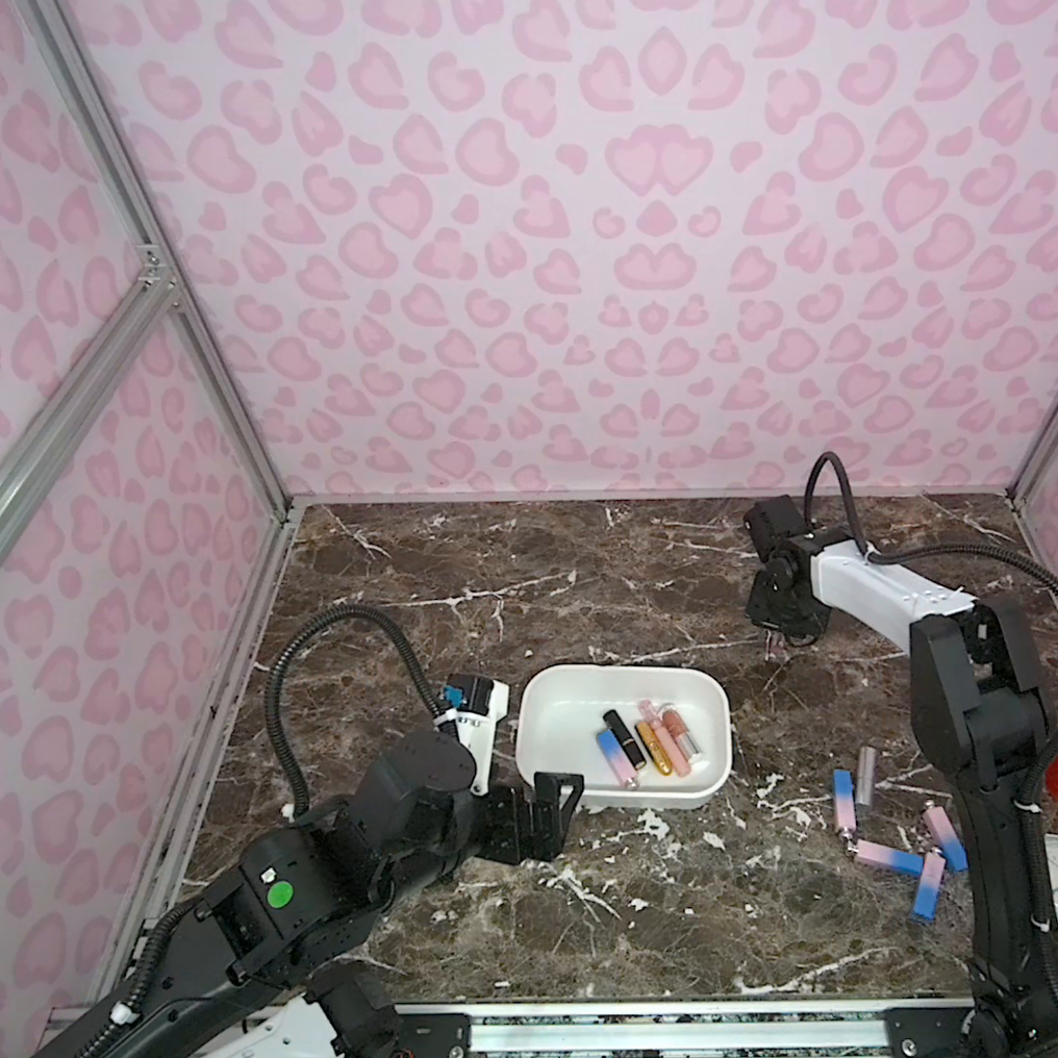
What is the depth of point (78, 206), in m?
0.826
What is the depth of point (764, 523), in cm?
91.3
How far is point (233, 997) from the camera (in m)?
0.450
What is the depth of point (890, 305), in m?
1.033
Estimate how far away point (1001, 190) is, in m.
0.916
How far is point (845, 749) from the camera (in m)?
0.959
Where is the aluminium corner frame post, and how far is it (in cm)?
(122, 161), 85.0 cm
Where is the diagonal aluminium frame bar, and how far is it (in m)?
(2, 502), 0.688 m
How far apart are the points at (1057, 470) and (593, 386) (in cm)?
72.4
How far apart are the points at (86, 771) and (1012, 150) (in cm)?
123.9
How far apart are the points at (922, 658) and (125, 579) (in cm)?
87.5
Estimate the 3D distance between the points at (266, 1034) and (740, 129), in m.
0.984
